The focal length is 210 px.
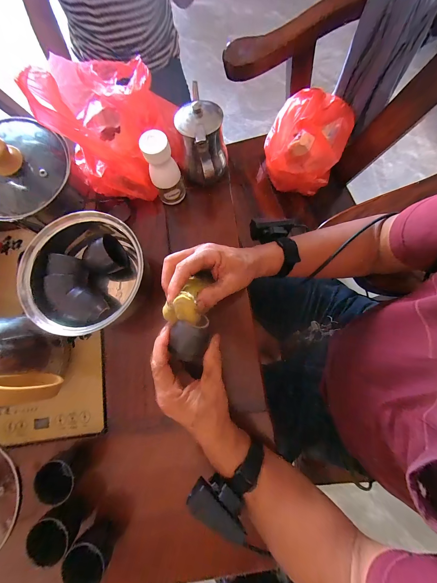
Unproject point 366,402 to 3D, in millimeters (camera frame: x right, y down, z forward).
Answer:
(226, 169, 325)

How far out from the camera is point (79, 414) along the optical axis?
1.102 feet

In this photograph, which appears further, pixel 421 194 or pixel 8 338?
pixel 421 194

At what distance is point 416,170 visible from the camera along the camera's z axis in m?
1.04

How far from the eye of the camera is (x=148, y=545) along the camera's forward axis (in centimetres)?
30.3

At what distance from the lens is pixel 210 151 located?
333 mm

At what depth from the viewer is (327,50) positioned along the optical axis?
1.02 m

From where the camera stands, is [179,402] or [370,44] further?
[370,44]

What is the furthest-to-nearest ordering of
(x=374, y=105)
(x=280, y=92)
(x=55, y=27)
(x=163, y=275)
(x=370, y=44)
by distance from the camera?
(x=280, y=92), (x=55, y=27), (x=374, y=105), (x=370, y=44), (x=163, y=275)

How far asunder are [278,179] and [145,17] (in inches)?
23.41

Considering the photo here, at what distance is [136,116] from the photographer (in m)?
0.36

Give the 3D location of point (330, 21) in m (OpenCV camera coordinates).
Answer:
(0.252, -0.604, 0.478)

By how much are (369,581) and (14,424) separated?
490mm

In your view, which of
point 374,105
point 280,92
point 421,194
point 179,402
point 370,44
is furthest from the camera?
point 280,92

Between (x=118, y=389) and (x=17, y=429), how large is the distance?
16.0 centimetres

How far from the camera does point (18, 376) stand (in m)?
0.26

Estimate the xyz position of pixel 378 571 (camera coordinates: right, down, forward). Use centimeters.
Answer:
(16.1, 28.2, 21.5)

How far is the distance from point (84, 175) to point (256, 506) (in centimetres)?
53.6

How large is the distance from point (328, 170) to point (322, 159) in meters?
0.04

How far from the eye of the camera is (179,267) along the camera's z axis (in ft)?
0.86

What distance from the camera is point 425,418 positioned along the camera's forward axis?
23.7 centimetres

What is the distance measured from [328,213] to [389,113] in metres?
0.27
